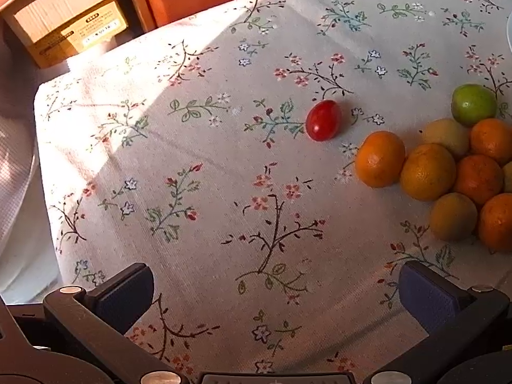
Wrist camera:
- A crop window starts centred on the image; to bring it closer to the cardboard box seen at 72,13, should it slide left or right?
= left
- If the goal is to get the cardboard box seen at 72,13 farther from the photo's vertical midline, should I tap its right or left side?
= right
